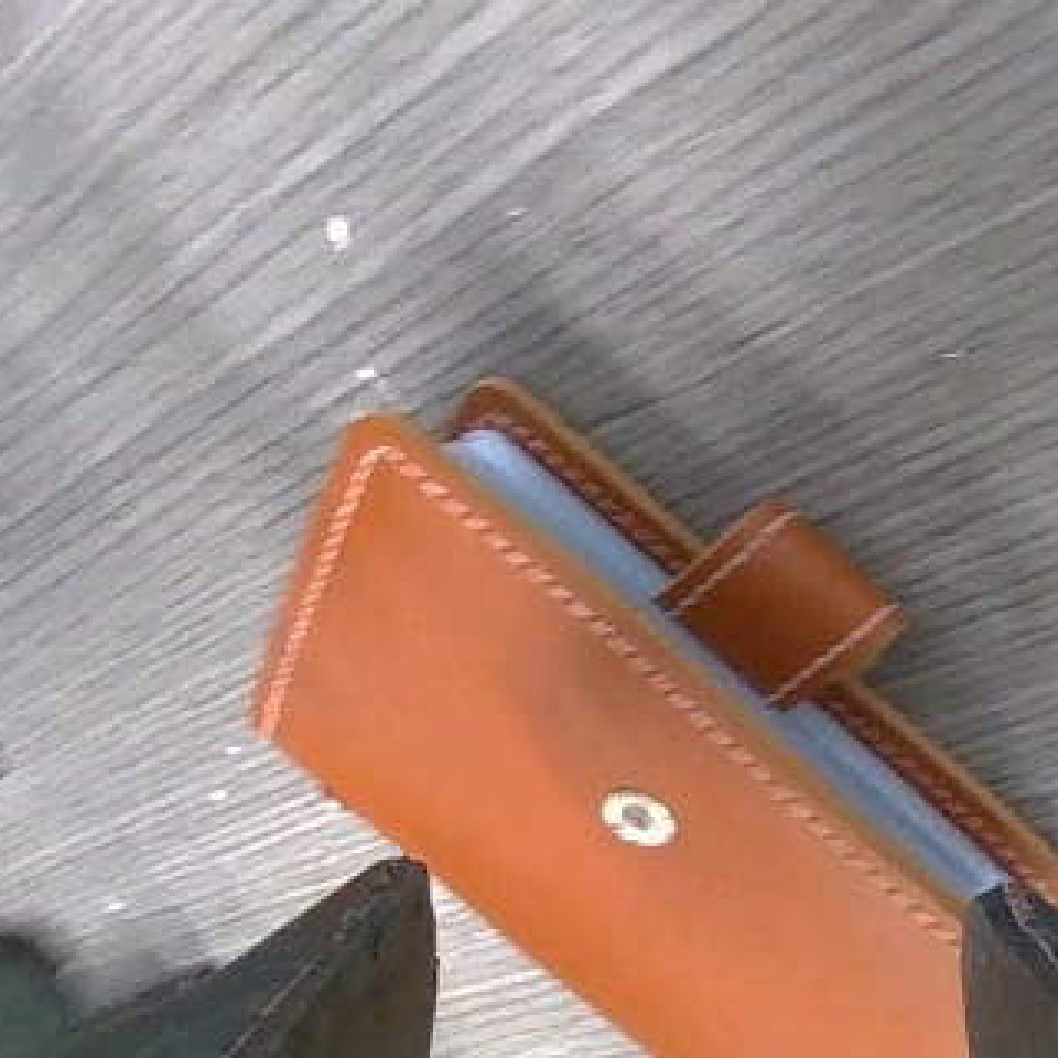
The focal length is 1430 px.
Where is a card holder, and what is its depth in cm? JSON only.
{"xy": [626, 748], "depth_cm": 16.7}
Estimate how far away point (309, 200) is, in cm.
18.2
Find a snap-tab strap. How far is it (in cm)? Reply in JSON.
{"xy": [772, 593], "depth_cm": 16.6}
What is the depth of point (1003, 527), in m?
0.17
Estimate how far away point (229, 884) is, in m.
0.26
